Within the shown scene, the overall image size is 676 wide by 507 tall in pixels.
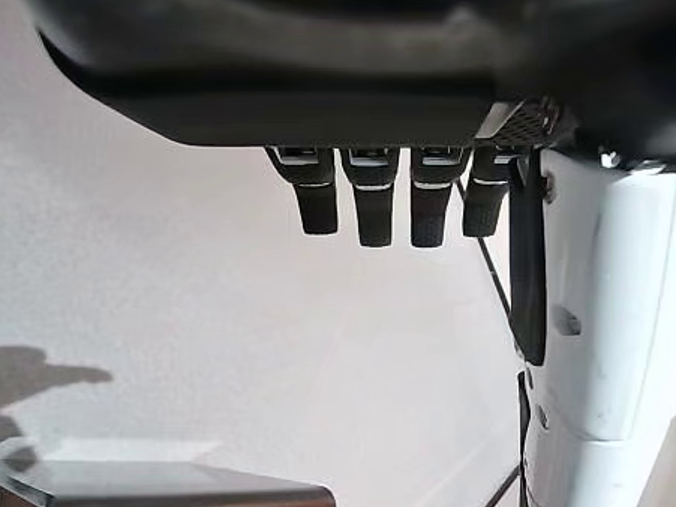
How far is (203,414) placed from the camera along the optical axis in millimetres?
827

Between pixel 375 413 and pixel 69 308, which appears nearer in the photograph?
pixel 69 308

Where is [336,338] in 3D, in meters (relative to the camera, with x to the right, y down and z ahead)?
(-0.003, 0.195, 1.100)

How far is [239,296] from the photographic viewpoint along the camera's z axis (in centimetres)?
95.3

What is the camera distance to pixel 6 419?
651 mm

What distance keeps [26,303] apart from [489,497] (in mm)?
1224

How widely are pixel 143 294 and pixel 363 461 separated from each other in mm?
570

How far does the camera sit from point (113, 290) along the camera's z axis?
0.796 m

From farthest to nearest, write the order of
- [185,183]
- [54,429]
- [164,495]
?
[185,183] > [54,429] > [164,495]

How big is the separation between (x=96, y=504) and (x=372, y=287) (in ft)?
3.054

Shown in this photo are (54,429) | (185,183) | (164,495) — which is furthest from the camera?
(185,183)

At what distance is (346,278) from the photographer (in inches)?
46.84

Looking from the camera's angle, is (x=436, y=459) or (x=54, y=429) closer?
(x=54, y=429)

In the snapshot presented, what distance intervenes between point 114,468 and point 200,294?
12.00 inches

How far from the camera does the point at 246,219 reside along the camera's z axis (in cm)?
102.5

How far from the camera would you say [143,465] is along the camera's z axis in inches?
28.98

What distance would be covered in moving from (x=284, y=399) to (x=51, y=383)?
1.272 ft

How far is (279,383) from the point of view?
0.951 metres

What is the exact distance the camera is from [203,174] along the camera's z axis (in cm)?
98.8

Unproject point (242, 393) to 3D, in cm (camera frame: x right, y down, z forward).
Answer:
(-17.2, 25.5, 89.0)

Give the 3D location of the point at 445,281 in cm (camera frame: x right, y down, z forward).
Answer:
(35.2, 9.0, 153.1)

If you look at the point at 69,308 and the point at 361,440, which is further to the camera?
the point at 361,440

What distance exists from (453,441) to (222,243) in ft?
2.699
